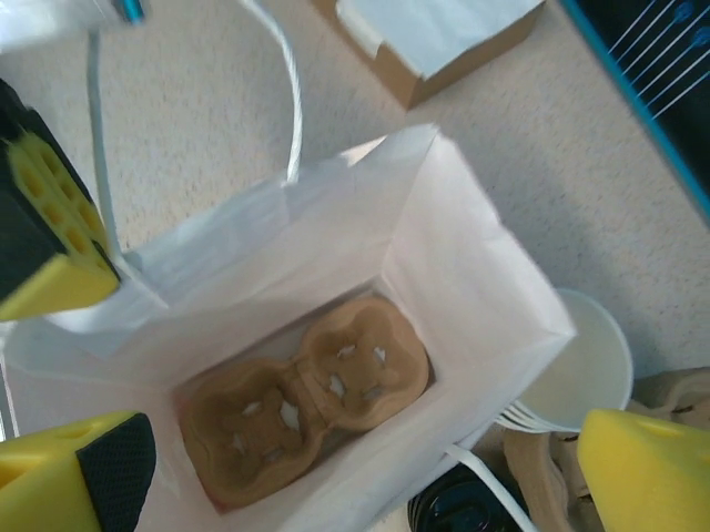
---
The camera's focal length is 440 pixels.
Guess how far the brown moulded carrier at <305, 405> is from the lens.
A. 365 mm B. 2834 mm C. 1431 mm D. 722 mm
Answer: A. 365 mm
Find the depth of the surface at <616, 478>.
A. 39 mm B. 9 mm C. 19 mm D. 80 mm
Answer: D. 80 mm
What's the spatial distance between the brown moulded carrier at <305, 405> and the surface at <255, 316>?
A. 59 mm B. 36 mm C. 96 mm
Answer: C. 96 mm
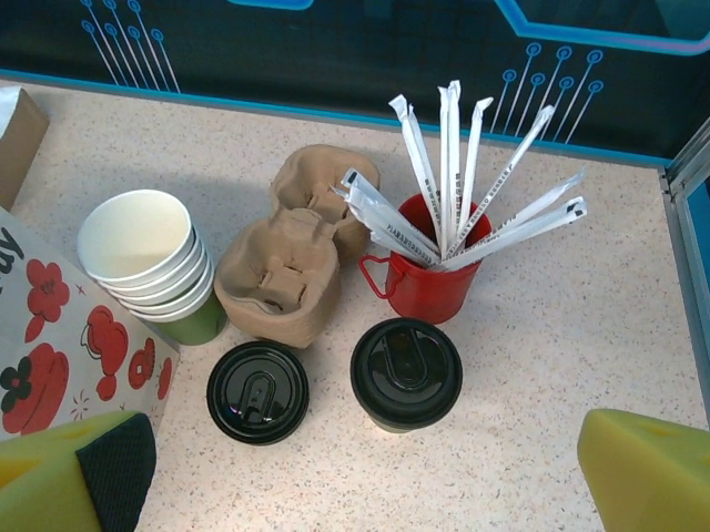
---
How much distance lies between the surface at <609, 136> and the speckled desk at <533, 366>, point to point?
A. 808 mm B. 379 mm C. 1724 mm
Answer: B. 379 mm
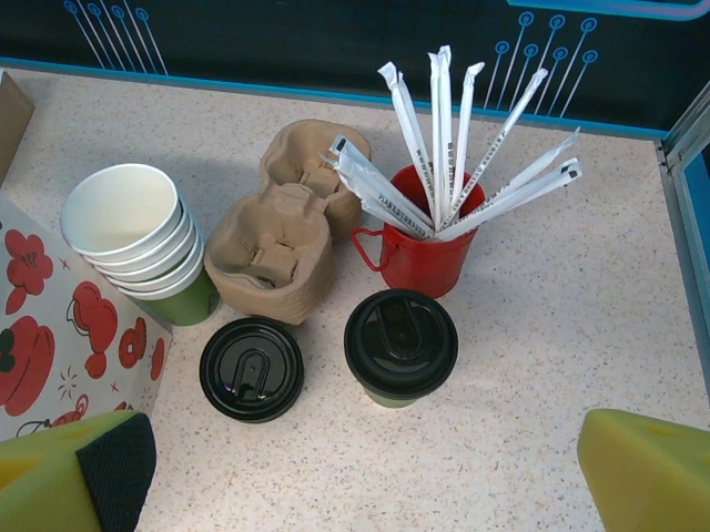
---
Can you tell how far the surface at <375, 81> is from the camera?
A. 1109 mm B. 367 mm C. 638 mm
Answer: C. 638 mm
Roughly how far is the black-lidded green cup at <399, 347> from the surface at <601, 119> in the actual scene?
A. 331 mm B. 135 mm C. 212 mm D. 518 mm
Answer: D. 518 mm
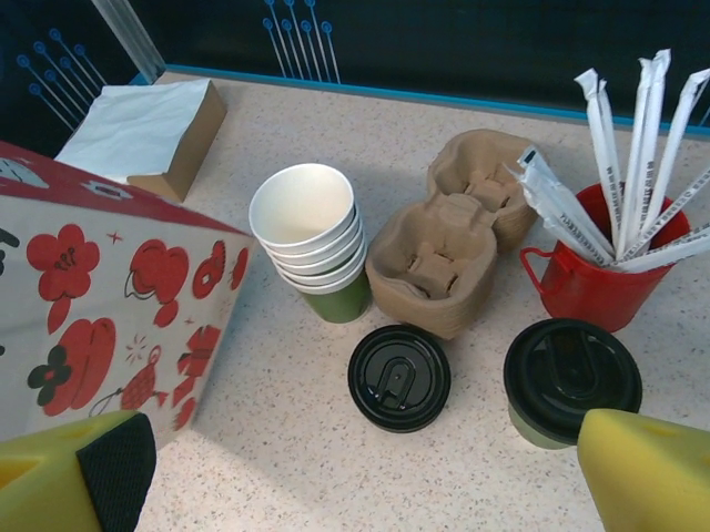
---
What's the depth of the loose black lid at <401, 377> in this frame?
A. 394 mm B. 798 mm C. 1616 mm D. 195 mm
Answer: A. 394 mm
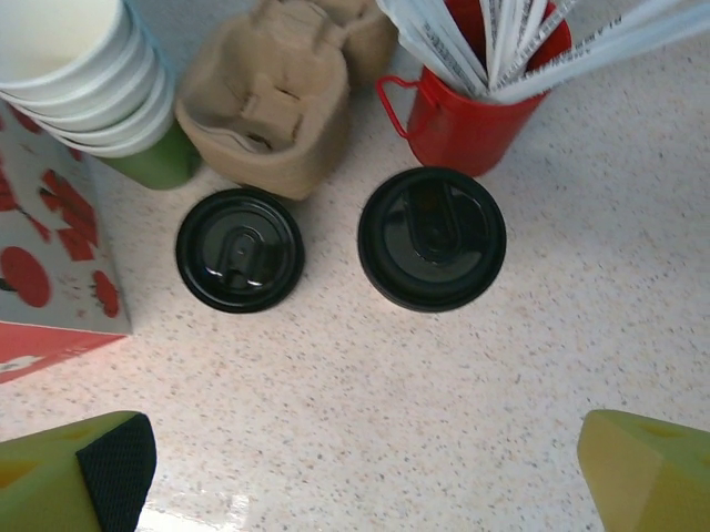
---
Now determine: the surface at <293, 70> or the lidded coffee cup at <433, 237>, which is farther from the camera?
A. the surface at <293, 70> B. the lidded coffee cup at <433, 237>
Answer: A. the surface at <293, 70>
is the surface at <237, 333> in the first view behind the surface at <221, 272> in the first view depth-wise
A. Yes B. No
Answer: A. Yes
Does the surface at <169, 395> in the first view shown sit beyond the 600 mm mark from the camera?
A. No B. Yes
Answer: A. No
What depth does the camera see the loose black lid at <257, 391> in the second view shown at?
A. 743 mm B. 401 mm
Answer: B. 401 mm
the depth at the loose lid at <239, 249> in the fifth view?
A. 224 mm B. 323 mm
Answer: B. 323 mm
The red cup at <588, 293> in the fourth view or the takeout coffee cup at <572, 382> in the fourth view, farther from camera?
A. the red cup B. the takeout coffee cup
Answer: A. the red cup
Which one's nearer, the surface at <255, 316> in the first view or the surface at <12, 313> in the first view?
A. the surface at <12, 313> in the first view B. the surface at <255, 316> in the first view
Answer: A. the surface at <12, 313> in the first view
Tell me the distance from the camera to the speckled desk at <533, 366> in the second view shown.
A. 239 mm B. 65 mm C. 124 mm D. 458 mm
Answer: D. 458 mm
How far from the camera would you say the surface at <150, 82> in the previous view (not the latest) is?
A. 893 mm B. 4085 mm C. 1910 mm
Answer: A. 893 mm
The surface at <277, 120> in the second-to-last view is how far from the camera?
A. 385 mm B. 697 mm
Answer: B. 697 mm
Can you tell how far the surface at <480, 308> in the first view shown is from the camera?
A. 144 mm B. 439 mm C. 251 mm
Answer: C. 251 mm
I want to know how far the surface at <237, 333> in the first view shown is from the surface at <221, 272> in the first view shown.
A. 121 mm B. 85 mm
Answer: A. 121 mm
